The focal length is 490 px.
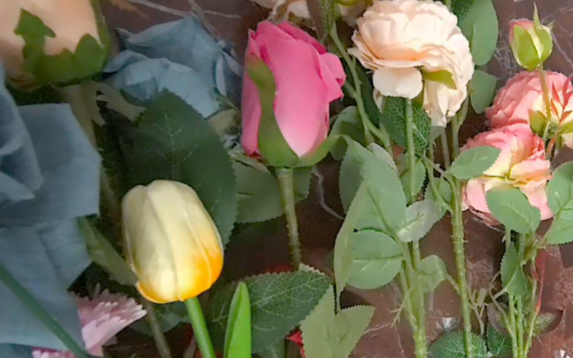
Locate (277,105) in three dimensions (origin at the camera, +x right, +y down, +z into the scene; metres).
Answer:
(-0.001, -0.029, 0.227)

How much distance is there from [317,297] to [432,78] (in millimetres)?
141

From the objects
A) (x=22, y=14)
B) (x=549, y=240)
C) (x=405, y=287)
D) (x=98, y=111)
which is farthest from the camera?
(x=549, y=240)

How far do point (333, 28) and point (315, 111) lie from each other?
0.083 metres

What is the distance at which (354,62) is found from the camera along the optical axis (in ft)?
0.975

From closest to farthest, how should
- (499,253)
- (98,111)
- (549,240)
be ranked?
(98,111)
(549,240)
(499,253)

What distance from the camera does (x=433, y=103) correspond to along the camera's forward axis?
28.8cm

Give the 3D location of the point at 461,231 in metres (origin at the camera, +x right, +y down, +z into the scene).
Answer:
(0.114, 0.032, 0.308)

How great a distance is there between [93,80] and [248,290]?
0.314 feet

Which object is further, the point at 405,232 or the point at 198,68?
the point at 405,232

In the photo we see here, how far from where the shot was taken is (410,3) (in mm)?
272

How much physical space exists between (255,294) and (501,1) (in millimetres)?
295

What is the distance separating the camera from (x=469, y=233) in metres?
0.328

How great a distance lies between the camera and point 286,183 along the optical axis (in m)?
0.243

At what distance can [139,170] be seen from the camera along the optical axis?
0.238m

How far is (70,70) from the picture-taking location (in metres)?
0.208

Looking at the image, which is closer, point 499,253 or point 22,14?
point 22,14

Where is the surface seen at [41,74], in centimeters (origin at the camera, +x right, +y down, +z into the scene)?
(-7.8, -3.2, 20.7)

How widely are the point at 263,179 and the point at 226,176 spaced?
2.4 cm

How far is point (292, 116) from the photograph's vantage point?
22.7 cm

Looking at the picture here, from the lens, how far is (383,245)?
0.905ft

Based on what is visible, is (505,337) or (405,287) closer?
(405,287)

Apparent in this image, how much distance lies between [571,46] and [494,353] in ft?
0.845
